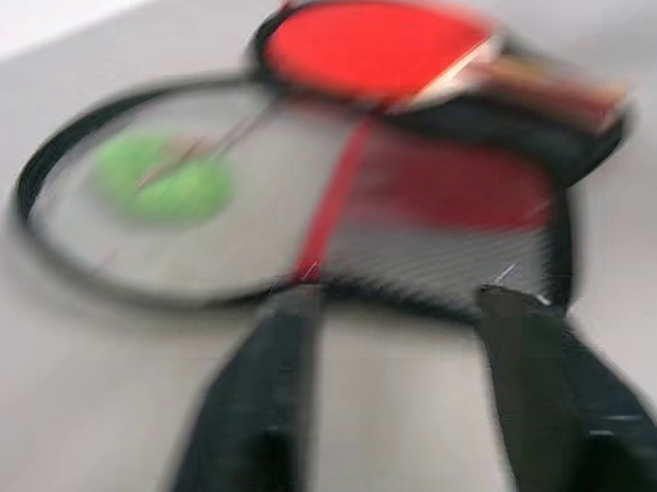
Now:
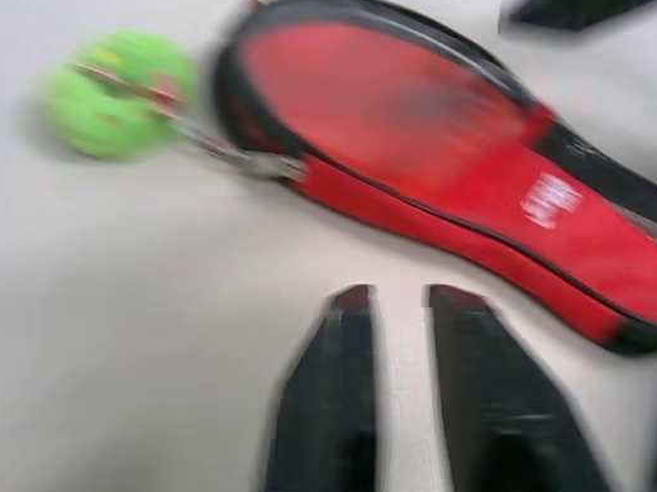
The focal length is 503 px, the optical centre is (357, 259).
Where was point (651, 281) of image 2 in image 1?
out of view
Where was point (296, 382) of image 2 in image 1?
on the gripper
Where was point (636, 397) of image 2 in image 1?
out of view
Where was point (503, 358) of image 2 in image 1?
on the gripper
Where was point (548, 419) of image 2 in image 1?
on the gripper
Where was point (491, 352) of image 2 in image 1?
on the gripper
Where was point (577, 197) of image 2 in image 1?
out of view
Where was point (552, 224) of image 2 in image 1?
out of view
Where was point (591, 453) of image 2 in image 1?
on the gripper
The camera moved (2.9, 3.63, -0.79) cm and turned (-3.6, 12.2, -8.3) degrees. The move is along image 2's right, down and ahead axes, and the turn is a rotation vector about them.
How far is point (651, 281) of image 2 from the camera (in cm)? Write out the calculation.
Match in image 1: out of view, so can't triangulate
Estimated depth ≈ 21.0 cm
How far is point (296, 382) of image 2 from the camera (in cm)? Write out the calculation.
Match in image 1: it moves with the camera, so can't triangulate
Estimated depth ≈ 7.1 cm
